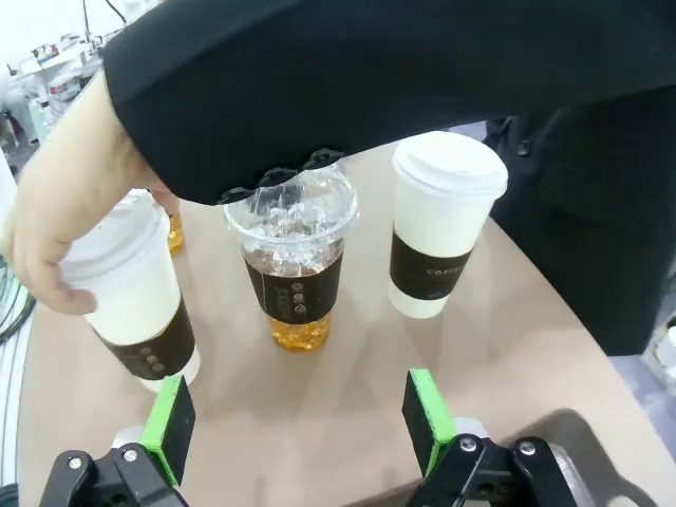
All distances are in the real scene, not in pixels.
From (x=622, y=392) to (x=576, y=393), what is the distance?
0.064 meters

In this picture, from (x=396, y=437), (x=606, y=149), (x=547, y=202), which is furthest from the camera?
(x=547, y=202)

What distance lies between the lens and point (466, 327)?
1.189 feet

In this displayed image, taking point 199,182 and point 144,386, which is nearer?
point 199,182

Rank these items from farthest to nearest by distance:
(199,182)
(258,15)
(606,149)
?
1. (606,149)
2. (199,182)
3. (258,15)

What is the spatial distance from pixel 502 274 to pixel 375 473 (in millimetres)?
269

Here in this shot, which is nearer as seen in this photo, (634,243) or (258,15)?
(258,15)

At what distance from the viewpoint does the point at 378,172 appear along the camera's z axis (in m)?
0.558

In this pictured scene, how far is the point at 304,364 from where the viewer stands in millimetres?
328

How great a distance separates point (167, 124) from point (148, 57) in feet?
0.079

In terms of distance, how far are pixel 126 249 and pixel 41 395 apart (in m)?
0.234

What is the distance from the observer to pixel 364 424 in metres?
0.290

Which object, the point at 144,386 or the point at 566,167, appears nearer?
the point at 144,386

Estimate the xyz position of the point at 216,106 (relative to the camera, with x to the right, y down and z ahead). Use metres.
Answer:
(-0.039, -0.050, 0.112)

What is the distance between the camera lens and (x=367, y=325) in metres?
0.362

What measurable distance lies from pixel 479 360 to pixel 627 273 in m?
0.247

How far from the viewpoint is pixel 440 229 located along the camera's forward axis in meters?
0.283

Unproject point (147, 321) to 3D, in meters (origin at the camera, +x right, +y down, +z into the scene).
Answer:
(-0.124, 0.038, 0.226)

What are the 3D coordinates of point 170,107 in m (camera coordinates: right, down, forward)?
(-0.054, -0.050, 0.108)

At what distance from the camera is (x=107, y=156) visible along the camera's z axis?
11.8 centimetres

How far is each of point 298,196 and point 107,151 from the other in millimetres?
122

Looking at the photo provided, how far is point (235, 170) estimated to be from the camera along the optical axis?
5.27 inches

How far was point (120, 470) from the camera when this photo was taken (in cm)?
7.4
